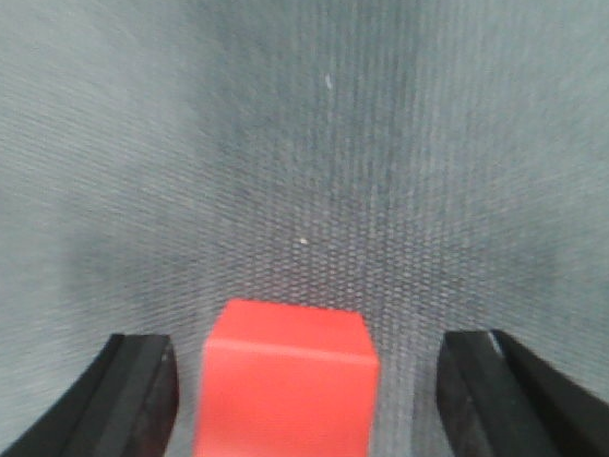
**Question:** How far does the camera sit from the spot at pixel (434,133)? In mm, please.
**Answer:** About 119 mm

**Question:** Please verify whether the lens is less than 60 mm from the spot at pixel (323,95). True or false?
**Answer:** False

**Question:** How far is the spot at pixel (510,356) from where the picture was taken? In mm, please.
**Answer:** About 100 mm

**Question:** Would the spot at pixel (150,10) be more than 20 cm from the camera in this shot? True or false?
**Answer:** False

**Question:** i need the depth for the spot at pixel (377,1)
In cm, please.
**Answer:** About 11.6 cm

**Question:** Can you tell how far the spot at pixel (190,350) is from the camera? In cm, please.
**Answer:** About 12.3 cm

